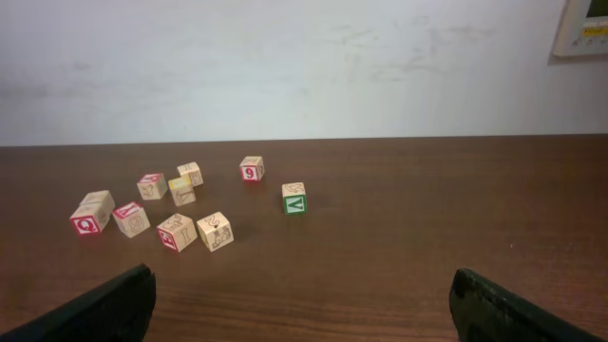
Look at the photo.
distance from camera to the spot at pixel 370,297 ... 290 millimeters
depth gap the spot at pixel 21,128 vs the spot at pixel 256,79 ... 127 millimeters
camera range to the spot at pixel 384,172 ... 492 millimeters
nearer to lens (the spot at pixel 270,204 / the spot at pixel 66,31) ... the spot at pixel 270,204
